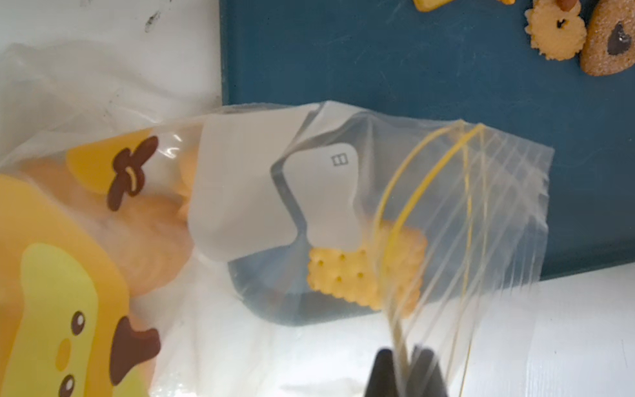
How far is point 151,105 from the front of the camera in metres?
0.206

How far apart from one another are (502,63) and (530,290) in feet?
0.437

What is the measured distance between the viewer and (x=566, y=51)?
0.749 ft

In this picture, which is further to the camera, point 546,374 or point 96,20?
point 546,374

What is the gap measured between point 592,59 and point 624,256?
0.131 metres

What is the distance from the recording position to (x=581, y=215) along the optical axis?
10.24 inches

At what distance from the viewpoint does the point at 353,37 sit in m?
0.212

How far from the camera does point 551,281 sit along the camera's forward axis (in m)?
0.269

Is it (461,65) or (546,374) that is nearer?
(461,65)

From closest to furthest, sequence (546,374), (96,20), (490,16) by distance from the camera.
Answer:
(96,20), (490,16), (546,374)

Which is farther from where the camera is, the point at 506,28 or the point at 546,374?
the point at 546,374

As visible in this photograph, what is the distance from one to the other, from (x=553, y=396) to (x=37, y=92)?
32.6cm

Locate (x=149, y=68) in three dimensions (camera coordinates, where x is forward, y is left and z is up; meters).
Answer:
(0.203, 0.072, 0.055)

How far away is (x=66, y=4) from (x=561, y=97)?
0.258 m

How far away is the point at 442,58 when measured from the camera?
0.729 ft

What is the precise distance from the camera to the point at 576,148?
0.250m

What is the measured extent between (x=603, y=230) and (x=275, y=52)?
9.32 inches

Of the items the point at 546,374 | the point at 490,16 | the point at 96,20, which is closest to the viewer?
the point at 96,20

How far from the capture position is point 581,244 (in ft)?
0.867

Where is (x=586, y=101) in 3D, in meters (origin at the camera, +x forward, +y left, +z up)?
(0.245, -0.172, 0.057)

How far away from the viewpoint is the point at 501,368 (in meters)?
0.271

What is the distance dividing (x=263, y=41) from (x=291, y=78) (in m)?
0.020

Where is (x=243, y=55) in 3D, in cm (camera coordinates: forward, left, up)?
(20.5, 3.3, 6.3)
